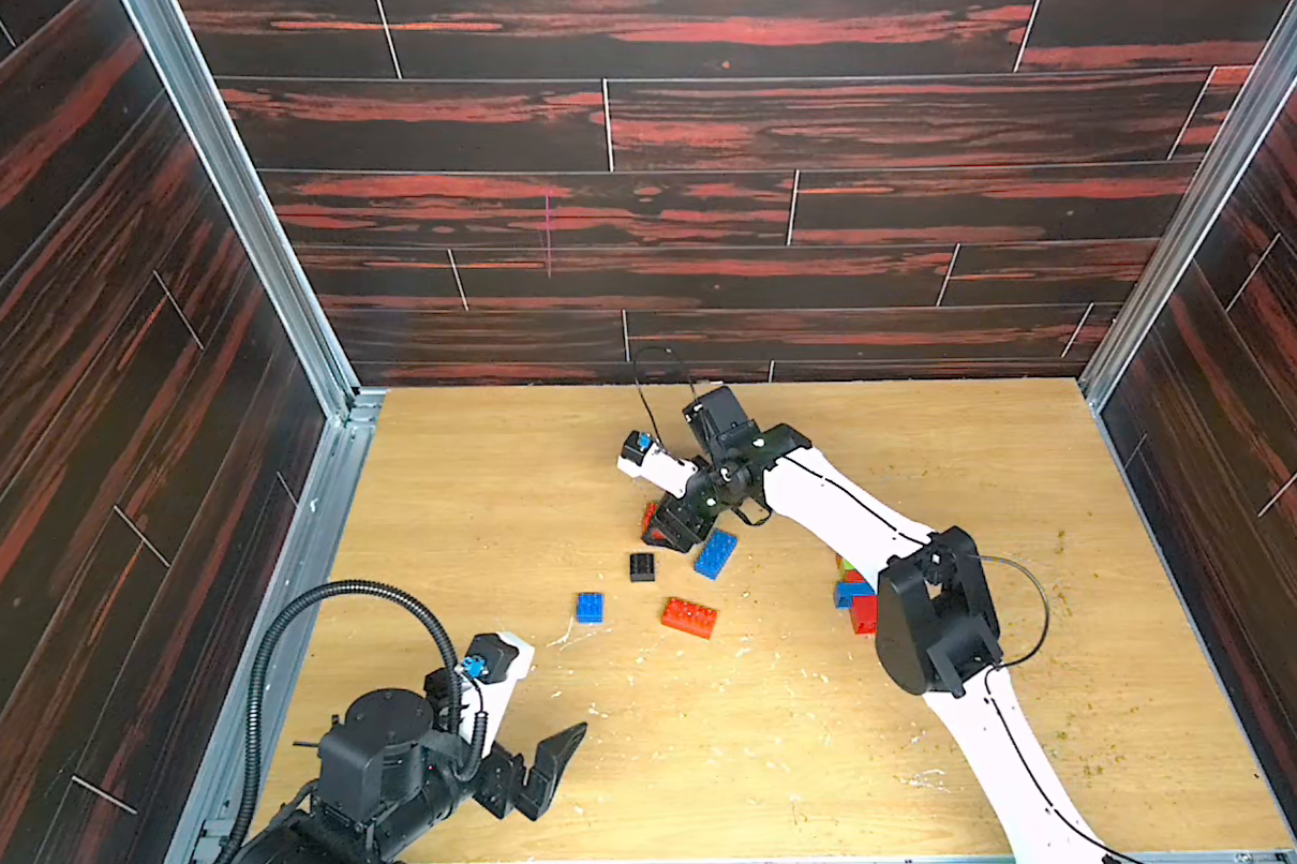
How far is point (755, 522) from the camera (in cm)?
89.9
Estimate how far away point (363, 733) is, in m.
0.520
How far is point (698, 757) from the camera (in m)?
0.880
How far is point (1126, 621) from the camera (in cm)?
97.2
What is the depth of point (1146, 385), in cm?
113.9
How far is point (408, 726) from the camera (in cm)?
53.5
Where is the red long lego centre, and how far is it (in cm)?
(679, 615), 96.8 cm
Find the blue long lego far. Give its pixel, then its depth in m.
(714, 557), 1.022 m
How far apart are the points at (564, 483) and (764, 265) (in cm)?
41.2
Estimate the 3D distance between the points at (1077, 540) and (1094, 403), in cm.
30.3
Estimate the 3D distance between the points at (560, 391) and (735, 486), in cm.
50.9
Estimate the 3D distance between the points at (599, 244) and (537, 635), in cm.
51.1
